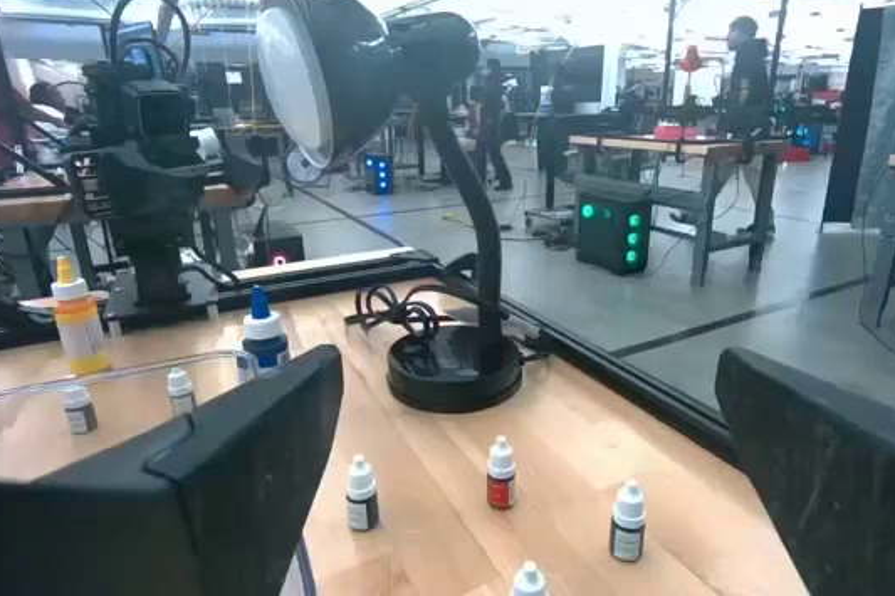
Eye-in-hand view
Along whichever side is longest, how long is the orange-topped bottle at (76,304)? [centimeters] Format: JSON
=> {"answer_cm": 11.8}
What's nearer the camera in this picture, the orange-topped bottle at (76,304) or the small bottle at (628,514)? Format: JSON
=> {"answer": "small bottle"}
